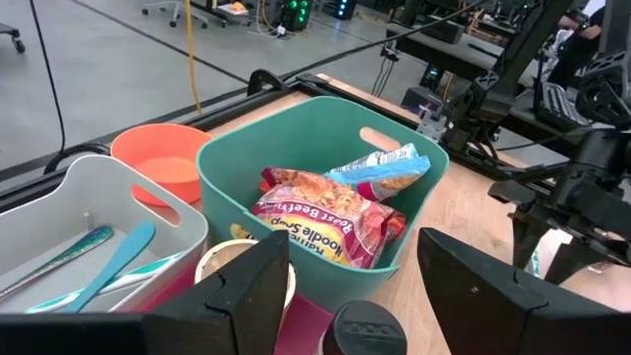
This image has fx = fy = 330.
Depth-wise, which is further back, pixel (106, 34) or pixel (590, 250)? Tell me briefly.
Pixel (106, 34), I'd say.
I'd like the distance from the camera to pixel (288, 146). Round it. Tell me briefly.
Around 41 centimetres.
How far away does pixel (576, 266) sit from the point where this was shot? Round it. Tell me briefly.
38 centimetres from the camera.
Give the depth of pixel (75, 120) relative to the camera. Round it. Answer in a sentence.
Its depth is about 185 centimetres.
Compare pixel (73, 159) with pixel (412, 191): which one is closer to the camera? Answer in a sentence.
Pretty sure it's pixel (412, 191).
